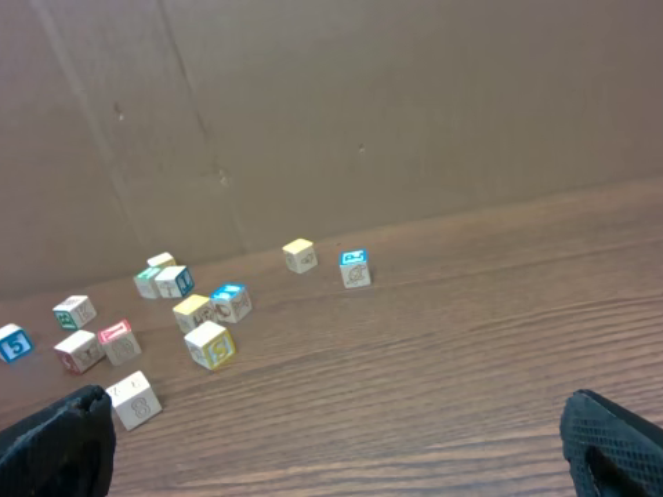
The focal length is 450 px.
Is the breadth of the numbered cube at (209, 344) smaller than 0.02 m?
no
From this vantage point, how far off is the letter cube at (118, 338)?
around 0.451 m
